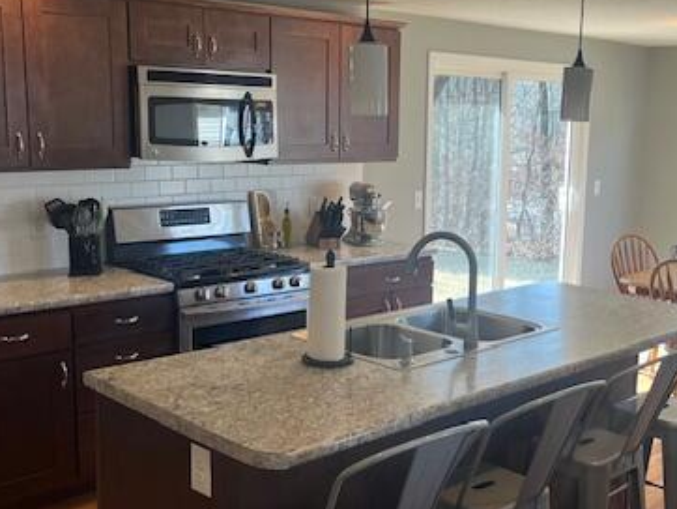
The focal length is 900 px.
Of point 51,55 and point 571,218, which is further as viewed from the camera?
point 571,218

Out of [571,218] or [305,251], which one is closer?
[305,251]

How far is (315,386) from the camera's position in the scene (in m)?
2.49

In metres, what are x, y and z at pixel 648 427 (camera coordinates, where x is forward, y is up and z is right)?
(2.82, -0.56, 1.00)

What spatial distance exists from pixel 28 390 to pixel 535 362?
6.80 ft

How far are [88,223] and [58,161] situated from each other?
11.8 inches

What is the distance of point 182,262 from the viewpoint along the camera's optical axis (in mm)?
4367

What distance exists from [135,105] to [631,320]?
2.37 metres

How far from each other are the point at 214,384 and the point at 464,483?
0.73 meters

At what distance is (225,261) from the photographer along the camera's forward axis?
4.46 metres

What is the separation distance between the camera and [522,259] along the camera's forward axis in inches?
269

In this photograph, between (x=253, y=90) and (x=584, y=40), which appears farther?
(x=584, y=40)

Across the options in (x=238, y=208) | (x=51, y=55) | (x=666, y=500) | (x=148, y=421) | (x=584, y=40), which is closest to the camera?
(x=148, y=421)

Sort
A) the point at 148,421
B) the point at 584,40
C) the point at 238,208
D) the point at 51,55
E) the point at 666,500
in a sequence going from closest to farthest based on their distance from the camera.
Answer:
the point at 148,421 < the point at 666,500 < the point at 51,55 < the point at 238,208 < the point at 584,40

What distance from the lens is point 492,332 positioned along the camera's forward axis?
10.8ft

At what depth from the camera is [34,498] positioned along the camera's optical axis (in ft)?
12.4

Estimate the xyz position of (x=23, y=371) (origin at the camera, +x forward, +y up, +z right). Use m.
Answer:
(3.66, -0.46, -1.23)

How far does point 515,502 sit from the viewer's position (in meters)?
2.42

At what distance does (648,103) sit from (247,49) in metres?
4.38

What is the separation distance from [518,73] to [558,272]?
5.62ft

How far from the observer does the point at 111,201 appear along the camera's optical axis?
14.5ft

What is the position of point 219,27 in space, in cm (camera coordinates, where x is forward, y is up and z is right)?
(441, 109, -56)

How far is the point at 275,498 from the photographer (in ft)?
7.66
